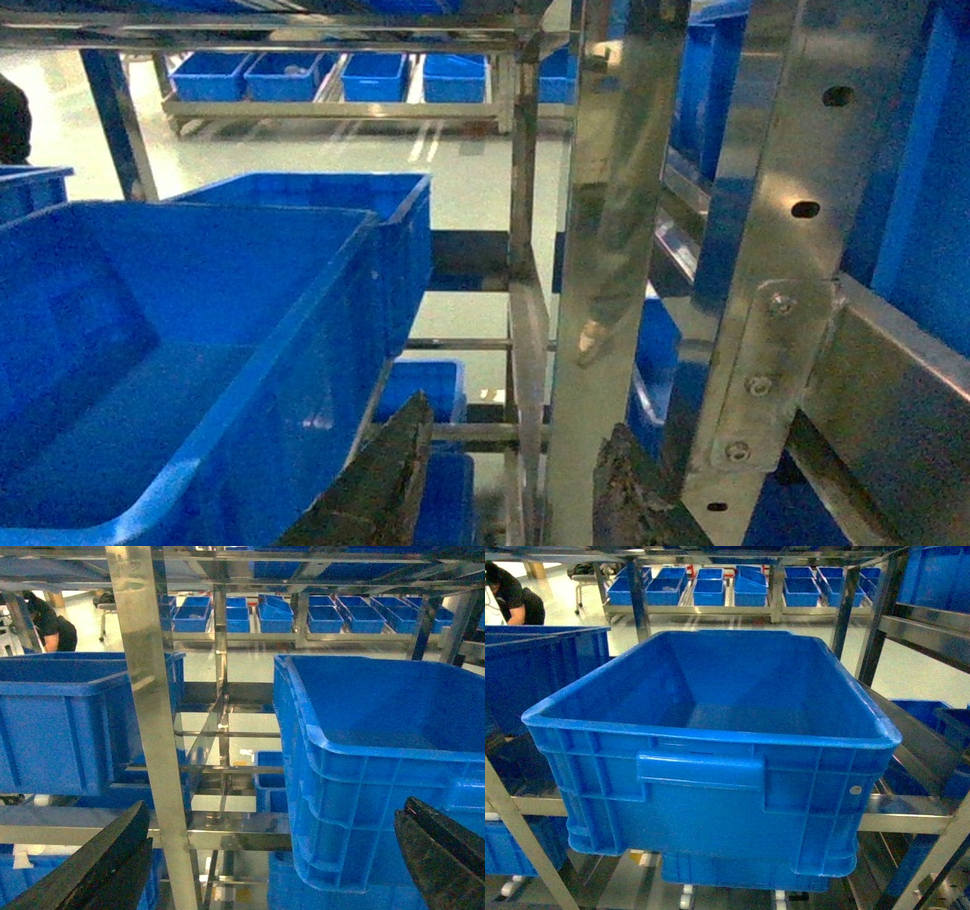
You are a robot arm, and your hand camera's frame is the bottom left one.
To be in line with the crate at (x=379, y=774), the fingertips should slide 9.4 cm right.
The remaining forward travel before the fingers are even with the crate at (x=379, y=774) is 12.0 cm.
